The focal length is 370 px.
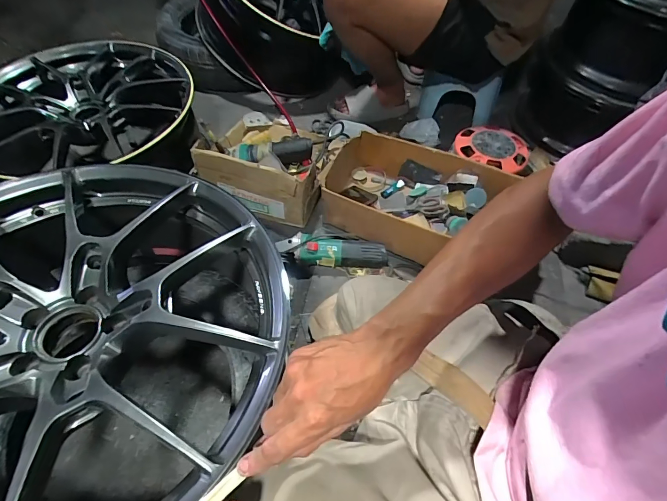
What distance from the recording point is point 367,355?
1.075 feet

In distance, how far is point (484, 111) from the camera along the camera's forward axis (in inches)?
43.84

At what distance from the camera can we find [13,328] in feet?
1.394

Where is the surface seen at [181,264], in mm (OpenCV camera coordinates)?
(-188, 17, 456)

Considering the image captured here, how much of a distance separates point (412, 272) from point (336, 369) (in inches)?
24.65

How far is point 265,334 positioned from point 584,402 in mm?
335

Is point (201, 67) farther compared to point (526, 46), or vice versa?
point (201, 67)

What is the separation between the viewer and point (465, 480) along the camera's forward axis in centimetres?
36.7

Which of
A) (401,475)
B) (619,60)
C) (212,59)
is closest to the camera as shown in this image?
(401,475)

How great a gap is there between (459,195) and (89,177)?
780 millimetres

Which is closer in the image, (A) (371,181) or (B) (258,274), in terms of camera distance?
(B) (258,274)

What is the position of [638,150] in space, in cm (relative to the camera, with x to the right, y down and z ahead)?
(22.4, -7.3, 27.1)

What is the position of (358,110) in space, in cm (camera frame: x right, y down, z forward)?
(8.3, -45.9, 120.8)

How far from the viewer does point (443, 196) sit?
3.131ft

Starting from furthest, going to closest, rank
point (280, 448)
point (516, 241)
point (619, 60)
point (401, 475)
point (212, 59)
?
point (212, 59) > point (619, 60) > point (401, 475) > point (516, 241) > point (280, 448)

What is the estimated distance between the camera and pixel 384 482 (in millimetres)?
392

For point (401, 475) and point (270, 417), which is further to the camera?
point (401, 475)

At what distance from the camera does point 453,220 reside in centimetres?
89.1

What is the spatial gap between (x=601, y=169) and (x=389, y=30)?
744 millimetres

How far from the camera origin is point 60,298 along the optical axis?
457 mm

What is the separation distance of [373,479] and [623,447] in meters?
0.241

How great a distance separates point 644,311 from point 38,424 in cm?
51.8

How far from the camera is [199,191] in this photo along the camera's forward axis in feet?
1.829
